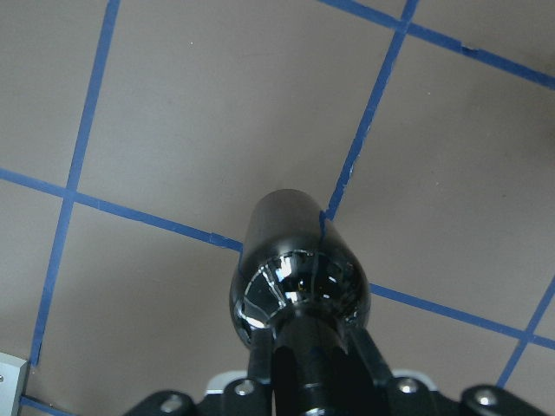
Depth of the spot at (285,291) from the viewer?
18.5cm.

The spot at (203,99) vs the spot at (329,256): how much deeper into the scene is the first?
16.4cm.

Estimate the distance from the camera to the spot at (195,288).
40.6cm.

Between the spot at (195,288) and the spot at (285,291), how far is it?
24.2cm.

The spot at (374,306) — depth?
41.3cm.

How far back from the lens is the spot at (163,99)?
36.1cm.

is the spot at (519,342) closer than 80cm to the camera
Yes.

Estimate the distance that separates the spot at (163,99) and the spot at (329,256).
24.2cm.

